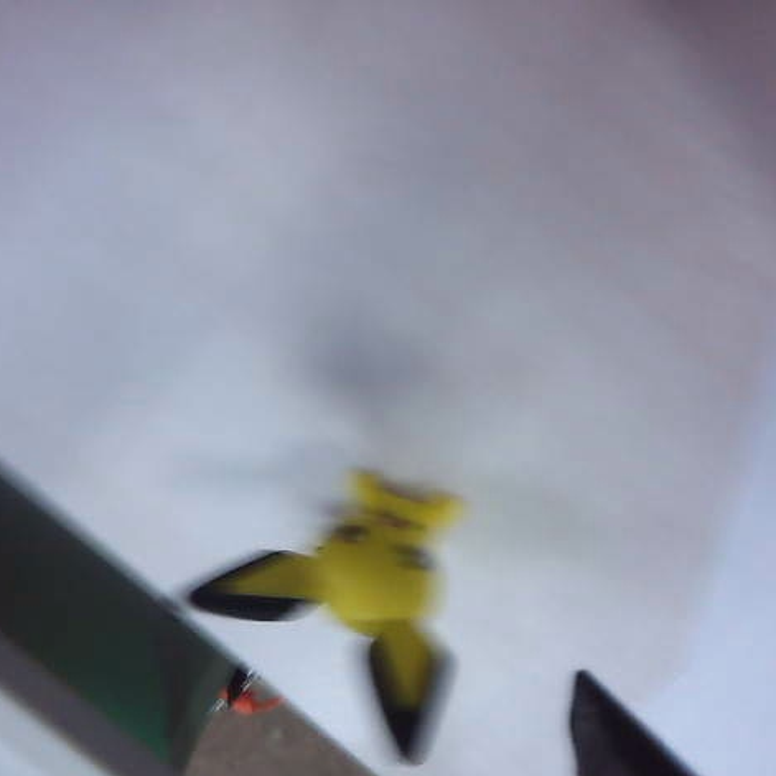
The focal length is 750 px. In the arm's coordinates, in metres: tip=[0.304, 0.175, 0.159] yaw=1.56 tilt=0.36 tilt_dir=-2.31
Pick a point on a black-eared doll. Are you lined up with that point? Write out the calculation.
Black-eared doll: pixel (379, 575)
Spot straight below the gripper: (434, 396)
Offset right in the picture ≈ -0.005 m
Offset up in the picture ≈ -0.033 m
Picture right, in the arm's axes = (cos(yaw), sin(yaw)) = (cos(1.56), sin(1.56)) = (0.011, 1.000)
Picture up, in the arm's axes = (-sin(yaw), cos(yaw)) = (-1.000, 0.011)
Move = offset right · picture right + offset up · picture up = -0.005 · (0.011, 1.000) + (-0.033) · (-1.000, 0.011) = (0.033, -0.005) m
New position = tip + move = (0.304, 0.175) + (0.033, -0.005) = (0.337, 0.170) m
Distance to move = √(0.033² + (-0.005)²) = 0.033 m
Lined up (within 0.02 m)? 0.033 ≥ 0.02, so no
